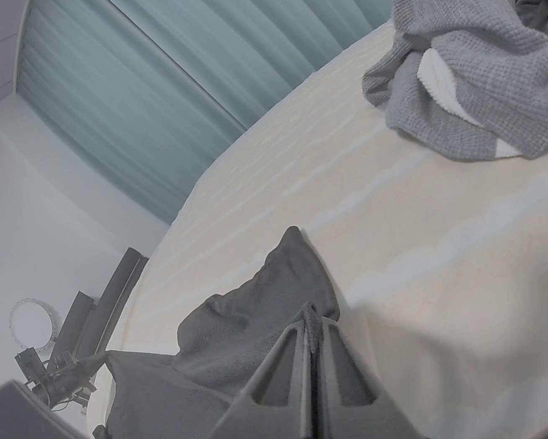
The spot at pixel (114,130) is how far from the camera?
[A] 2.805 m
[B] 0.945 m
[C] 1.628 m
[C]
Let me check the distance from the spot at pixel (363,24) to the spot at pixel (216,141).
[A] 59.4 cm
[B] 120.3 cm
[B]
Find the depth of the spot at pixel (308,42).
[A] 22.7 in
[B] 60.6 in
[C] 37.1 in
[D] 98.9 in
[C]
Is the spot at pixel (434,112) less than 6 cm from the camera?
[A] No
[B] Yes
[A]
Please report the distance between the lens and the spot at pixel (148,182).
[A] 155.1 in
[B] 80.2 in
[B]
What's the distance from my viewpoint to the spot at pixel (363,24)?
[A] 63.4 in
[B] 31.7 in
[B]
